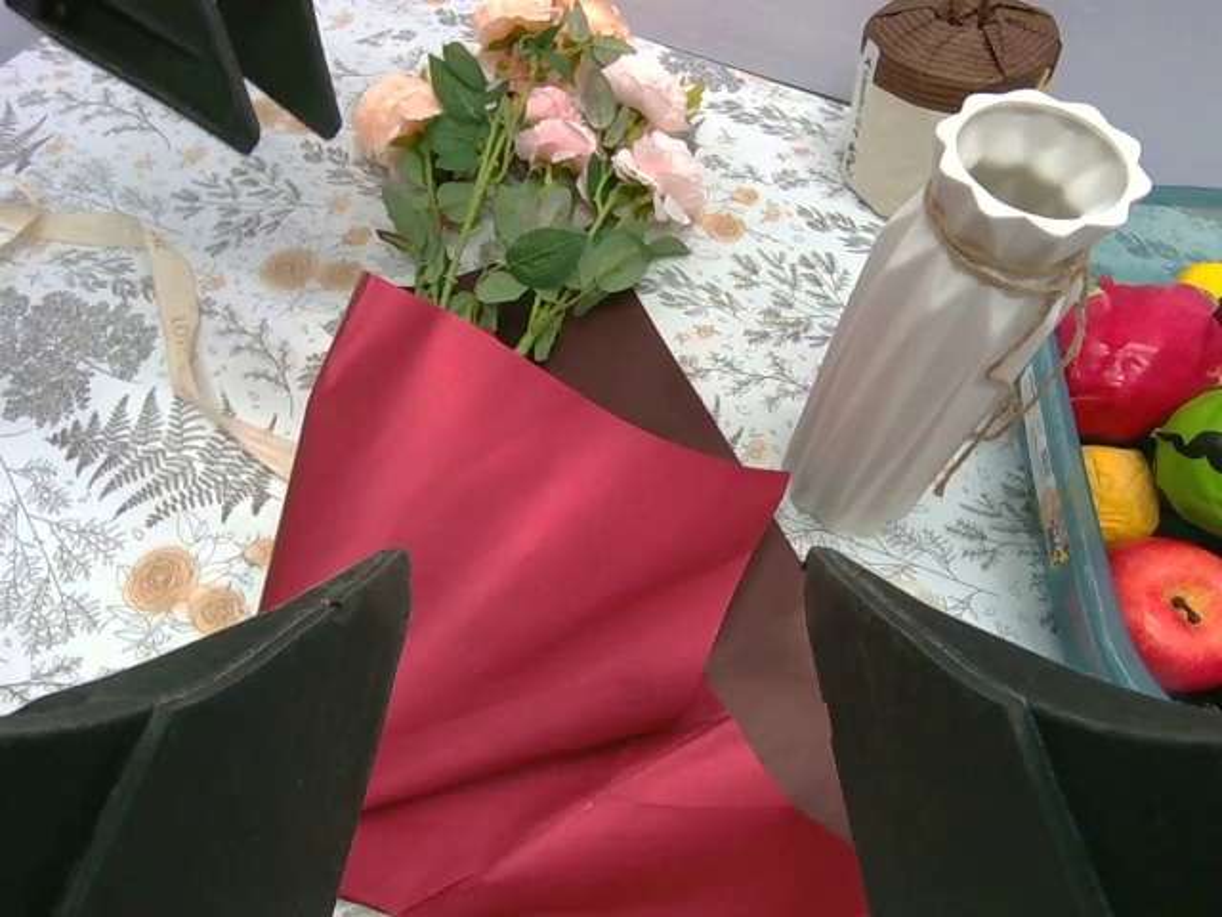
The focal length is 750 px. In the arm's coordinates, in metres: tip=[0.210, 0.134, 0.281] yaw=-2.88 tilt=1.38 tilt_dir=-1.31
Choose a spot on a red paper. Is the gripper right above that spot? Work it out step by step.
Red paper: at (562, 772)
Spot straight below the gripper: (613, 752)
Error right in the picture ≈ -0.025 m
Error up in the picture ≈ -0.010 m
Picture right, in the arm's axes = (cos(yaw), sin(yaw)) = (cos(-2.88), sin(-2.88)) = (-0.966, -0.259)
Picture up, in the arm's axes = (-sin(yaw), cos(yaw)) = (0.259, -0.966)
Move = error right · picture right + error up · picture up = -0.025 · (-0.966, -0.259) + (-0.010) · (0.259, -0.966) = (0.022, 0.016) m
Target = tip + move = (0.210, 0.134) + (0.022, 0.016) = (0.232, 0.150) m
Distance to move = √(0.022² + 0.016²) = 0.027 m
Lined up (within 0.02 m)? 0.027 ≥ 0.02, so no
